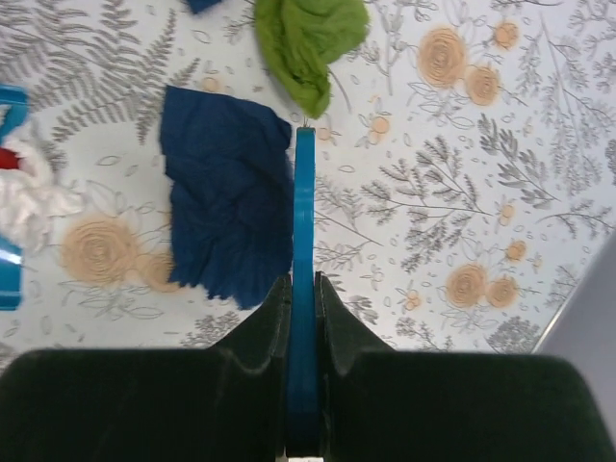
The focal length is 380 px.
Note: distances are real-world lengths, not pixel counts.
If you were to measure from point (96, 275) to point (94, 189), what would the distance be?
55 millimetres

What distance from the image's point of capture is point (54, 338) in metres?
0.238

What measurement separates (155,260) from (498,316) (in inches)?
11.52

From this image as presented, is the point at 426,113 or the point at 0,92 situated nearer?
the point at 0,92

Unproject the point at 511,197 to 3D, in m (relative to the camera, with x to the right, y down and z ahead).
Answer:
(0.169, -0.031, 0.312)

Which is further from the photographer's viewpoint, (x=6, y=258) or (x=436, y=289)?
(x=436, y=289)

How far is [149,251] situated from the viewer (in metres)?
0.242

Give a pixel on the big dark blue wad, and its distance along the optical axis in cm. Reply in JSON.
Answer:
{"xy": [225, 207], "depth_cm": 24.4}

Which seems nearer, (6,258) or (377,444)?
(377,444)

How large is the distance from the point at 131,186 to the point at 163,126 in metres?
0.041

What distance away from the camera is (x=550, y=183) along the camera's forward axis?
1.050 feet

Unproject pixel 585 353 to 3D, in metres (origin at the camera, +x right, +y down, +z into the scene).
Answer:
(0.274, 0.117, 0.369)

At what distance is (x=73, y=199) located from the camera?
0.732 ft

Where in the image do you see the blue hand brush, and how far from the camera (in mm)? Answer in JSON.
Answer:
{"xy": [304, 192], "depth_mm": 137}

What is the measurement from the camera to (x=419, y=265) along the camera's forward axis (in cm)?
30.2

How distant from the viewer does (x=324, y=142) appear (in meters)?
0.258

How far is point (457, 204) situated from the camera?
0.299 m

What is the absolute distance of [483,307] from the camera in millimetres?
333

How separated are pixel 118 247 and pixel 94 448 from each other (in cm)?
23.1
